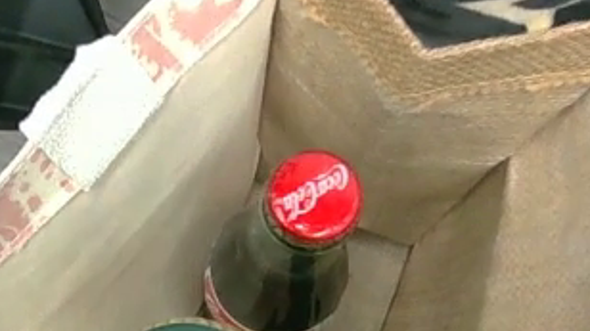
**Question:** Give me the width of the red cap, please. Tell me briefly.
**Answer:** My estimate is 2.6 cm.

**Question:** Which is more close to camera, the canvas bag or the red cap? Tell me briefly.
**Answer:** It's the red cap.

